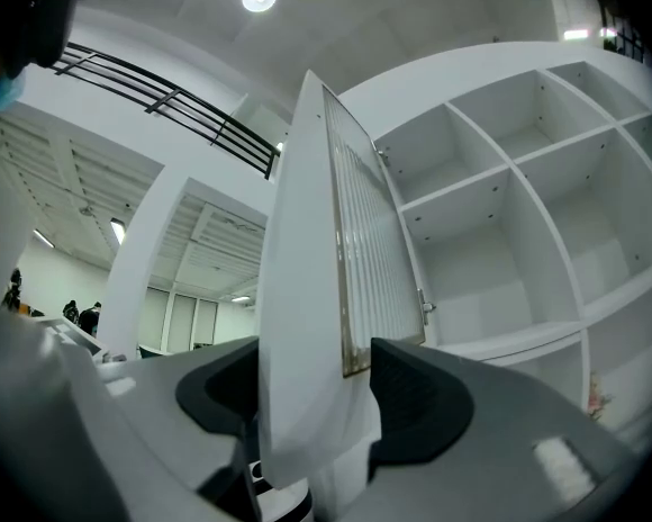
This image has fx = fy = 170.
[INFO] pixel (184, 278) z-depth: 136 in
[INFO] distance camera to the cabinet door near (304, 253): 4 in
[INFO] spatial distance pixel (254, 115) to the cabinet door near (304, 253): 153 in
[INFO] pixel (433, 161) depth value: 21 in
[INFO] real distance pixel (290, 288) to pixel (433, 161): 28 in
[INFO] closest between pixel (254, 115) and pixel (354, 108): Pixel (354, 108)
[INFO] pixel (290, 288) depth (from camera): 3 in
